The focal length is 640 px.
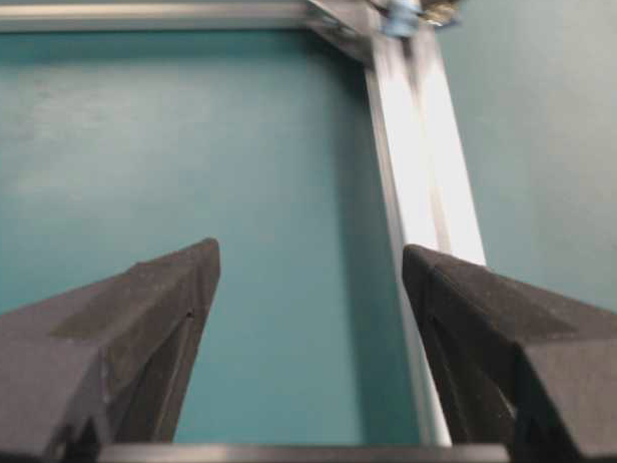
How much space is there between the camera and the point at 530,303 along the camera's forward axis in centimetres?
11.0

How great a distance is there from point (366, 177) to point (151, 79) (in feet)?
0.401

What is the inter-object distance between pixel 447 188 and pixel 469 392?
161 millimetres

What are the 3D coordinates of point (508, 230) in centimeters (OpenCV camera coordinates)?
(9.4, 0.0, 30.3)

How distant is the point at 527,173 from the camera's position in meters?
0.319

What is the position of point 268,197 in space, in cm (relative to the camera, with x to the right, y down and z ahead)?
(-1.9, -1.6, 29.9)

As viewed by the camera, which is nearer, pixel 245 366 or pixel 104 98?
pixel 245 366

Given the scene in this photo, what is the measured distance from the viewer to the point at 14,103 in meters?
0.313

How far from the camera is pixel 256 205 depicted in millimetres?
296

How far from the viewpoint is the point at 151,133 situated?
311 millimetres

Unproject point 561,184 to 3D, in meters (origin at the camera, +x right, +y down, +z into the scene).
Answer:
(0.125, -0.023, 0.318)

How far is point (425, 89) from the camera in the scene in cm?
30.2

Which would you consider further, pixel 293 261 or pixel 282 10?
pixel 282 10

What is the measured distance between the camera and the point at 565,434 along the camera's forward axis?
0.286ft

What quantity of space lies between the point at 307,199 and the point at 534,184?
0.113 meters

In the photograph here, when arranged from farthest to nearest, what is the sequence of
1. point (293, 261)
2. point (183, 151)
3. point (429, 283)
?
point (183, 151) → point (293, 261) → point (429, 283)

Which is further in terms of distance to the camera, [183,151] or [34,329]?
[183,151]

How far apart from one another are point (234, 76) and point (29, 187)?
117 millimetres

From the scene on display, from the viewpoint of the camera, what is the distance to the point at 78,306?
11.4cm

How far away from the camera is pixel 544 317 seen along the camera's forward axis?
0.104 metres

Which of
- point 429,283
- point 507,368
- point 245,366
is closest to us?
point 507,368

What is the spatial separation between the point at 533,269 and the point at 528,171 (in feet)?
0.176

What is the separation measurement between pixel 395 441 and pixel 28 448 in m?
0.187
